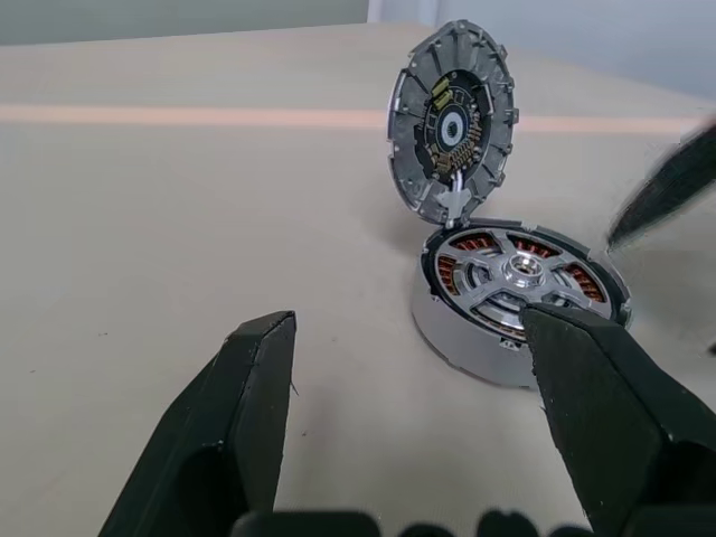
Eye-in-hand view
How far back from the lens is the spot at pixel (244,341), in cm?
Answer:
7.9 centimetres
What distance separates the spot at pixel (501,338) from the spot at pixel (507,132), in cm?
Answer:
11.1 centimetres
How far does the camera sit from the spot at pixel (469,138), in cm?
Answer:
20.3 centimetres
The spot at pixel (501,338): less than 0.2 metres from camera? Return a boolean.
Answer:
True
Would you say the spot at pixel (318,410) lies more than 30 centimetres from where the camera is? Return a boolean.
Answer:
False
